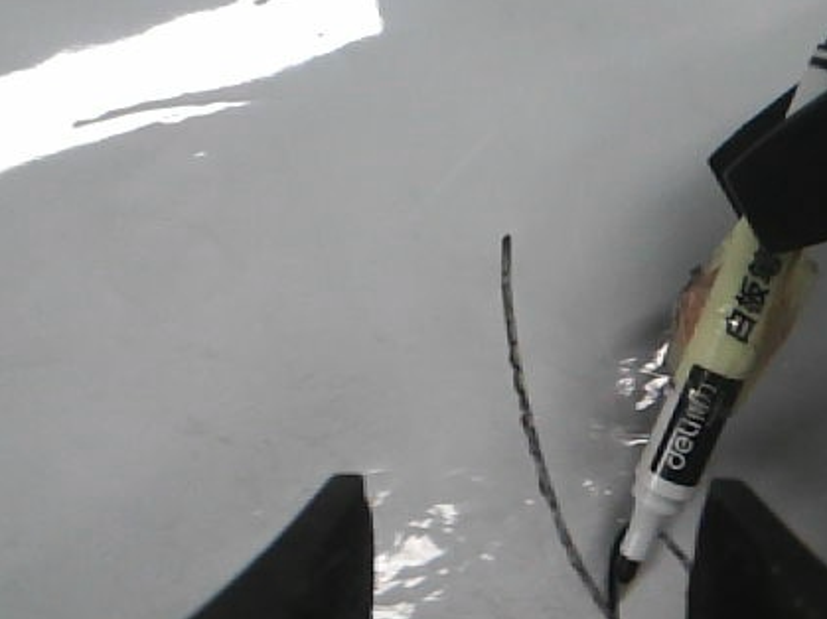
To stack the marker at 705,418 on top of the long curved stroke at 526,412, which way across the picture must the marker at 705,418 be moved, right or left?
(A) right (B) left
B
If you extend the line from the long curved stroke at 526,412 through the marker at 705,418 beyond the marker at 705,418, does it keep heading right or left horizontally?
(A) left (B) right
B
